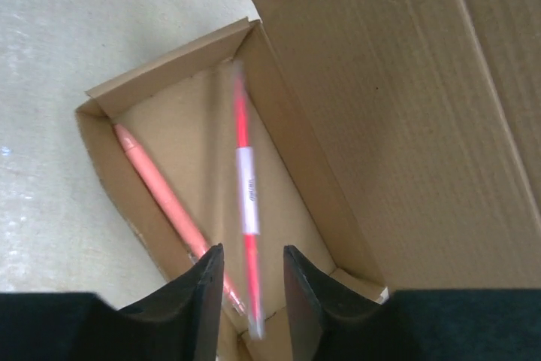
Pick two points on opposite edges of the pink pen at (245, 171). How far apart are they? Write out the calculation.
Actual size ≈ 19.1 cm
Opposite edges: (237, 61), (258, 338)
Apparent size = √((258 − 237)² + (338 − 61)²) = 278 px
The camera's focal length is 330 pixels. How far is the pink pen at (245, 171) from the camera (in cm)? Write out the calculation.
Distance from the camera = focal length × actual size ÷ apparent size = 330 × 19.1 ÷ 278 = 22.7 cm
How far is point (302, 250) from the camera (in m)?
0.24
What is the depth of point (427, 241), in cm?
15.6
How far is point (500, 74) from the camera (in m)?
0.10
